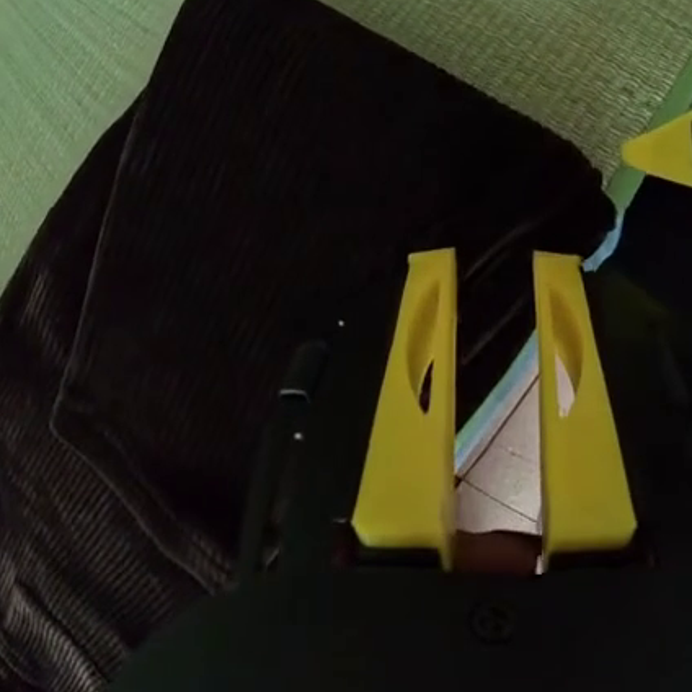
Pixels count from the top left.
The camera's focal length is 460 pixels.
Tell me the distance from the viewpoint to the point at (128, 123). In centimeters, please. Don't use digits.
twenty-five centimetres
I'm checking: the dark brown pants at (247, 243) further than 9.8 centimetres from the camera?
yep
